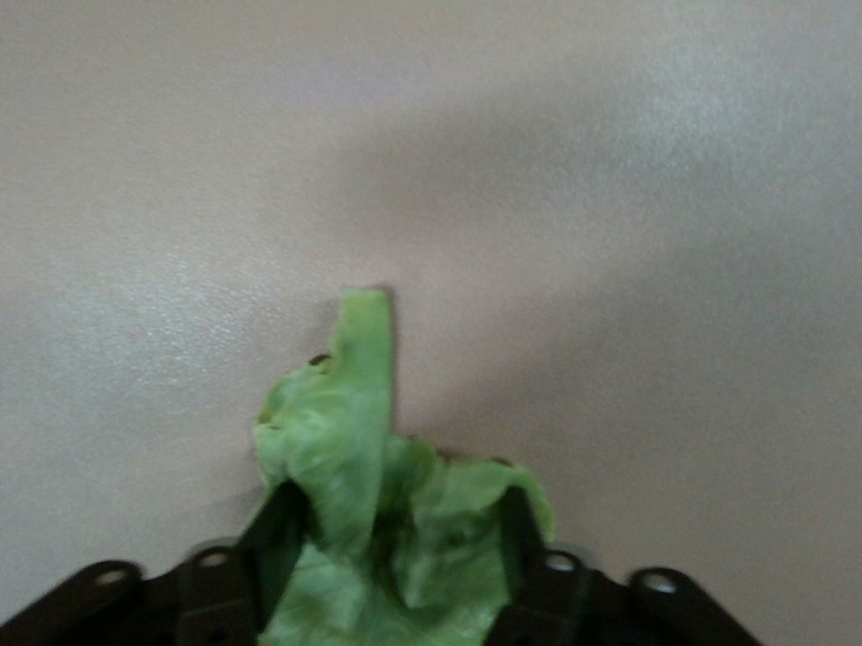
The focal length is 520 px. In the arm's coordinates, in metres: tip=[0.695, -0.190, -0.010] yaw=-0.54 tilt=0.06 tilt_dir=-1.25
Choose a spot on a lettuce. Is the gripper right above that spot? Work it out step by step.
Lettuce: pixel (399, 565)
Where the gripper would land: (402, 525)
Error right in the picture ≈ 0.000 m
Error up in the picture ≈ 0.001 m
Picture right, in the arm's axes = (cos(yaw), sin(yaw)) = (cos(-0.54), sin(-0.54)) = (0.858, -0.514)
Picture up, in the arm's axes = (-sin(yaw), cos(yaw)) = (0.514, 0.858)
Move = error right * picture right + error up * picture up = 0.000 * (0.858, -0.514) + 0.001 * (0.514, 0.858) = (0.001, 0.001) m
Goal = tip + move = (0.695, -0.190) + (0.001, 0.001) = (0.696, -0.189) m
Length of the move = sqrt(0.001^2 + 0.001^2) = 0.001 m
Lined up (within 0.02 m)? 0.001 < 0.02, so yes
